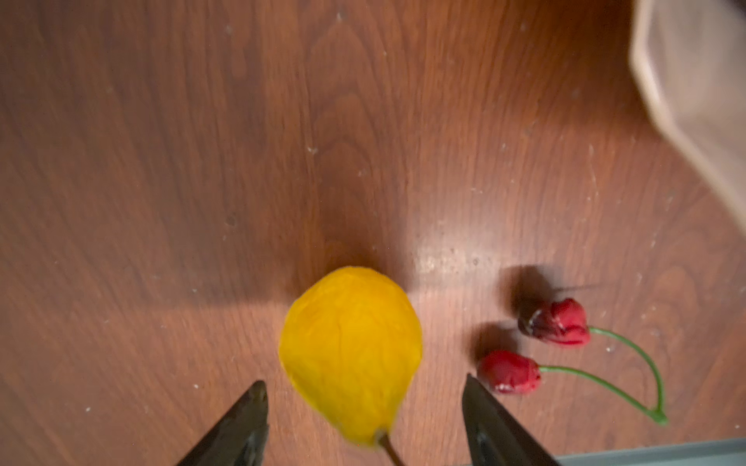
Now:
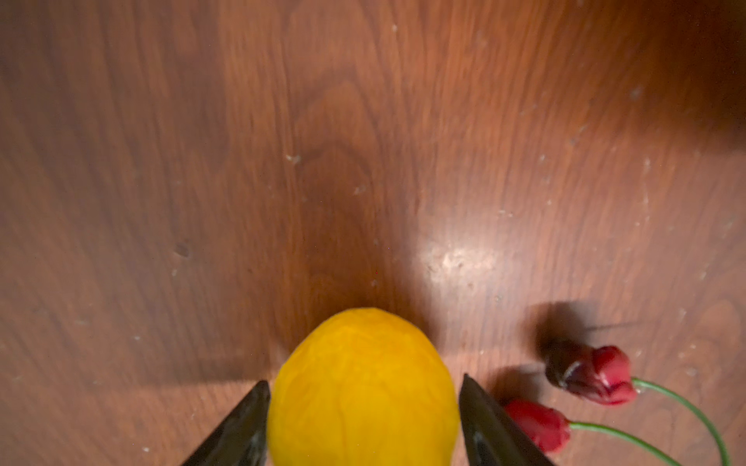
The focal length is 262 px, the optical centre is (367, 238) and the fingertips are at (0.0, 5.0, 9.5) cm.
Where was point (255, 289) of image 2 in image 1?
[283, 252]
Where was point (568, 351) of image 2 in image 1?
[533, 304]
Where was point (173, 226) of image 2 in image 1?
[225, 202]
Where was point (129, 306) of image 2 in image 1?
[190, 264]
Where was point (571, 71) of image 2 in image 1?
[521, 79]
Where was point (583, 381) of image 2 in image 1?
[544, 325]
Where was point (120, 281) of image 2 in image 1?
[185, 244]
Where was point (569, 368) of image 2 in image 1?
[533, 316]
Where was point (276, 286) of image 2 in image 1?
[299, 249]
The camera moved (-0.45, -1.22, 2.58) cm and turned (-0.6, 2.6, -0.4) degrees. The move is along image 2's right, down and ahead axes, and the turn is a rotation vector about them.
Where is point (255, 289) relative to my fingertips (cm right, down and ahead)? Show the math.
Same point in image 1: (283, 252)
Lens distortion: small
Without the rotation = (283, 252) rotated by (0.6, -2.6, 0.4) degrees = (270, 249)
Disparity in y = 249 - 289 = -40 px
Pixels from centre = 249 - 238 = 11 px
Depth = (focal length · move down - pixels from centre · move ahead) / disparity = (262 · (-1.22) - 11 · 2.58) / (-40) = (-319.64 - 28.38) / (-40) = -348.02 / (-40) = 8.7 cm
Right of the camera = (x - centre x) · depth / focal length = (255 - 367) · 8.7 / 262 = -3.7 cm
Down from the camera = (y - centre y) · depth / focal length = (289 - 238) · 8.7 / 262 = 1.7 cm
Offset = (right, down, depth) - fingertips = (-3.7, 1.7, 8.7) - (0.0, 5.0, 9.5) = (-3.7, -3.3, -0.8) cm
Between the fingers? no
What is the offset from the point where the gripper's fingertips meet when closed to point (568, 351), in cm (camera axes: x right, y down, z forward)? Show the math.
Same point in image 1: (533, 304)
Lens distortion: small
Without the rotation = (533, 304) rotated by (0.6, -2.6, 0.4) degrees = (516, 300)
Disparity in x = 516 - 568 = -52 px
Pixels from centre = 516 - 367 = 149 px
Depth = (focal length · move right - pixels from centre · move ahead) / disparity = (262 · (-0.45) - 149 · 2.58) / (-52) = (-117.9 - 384.42) / (-52) = -502.32 / (-52) = 9.7 cm
Right of the camera ≈ 7.4 cm
Down from the camera ≈ 3.9 cm
Offset = (right, down, depth) - fingertips = (7.4, 3.9, 9.7) - (0.0, 5.0, 9.5) = (7.4, -1.1, 0.2) cm
Between the fingers? no
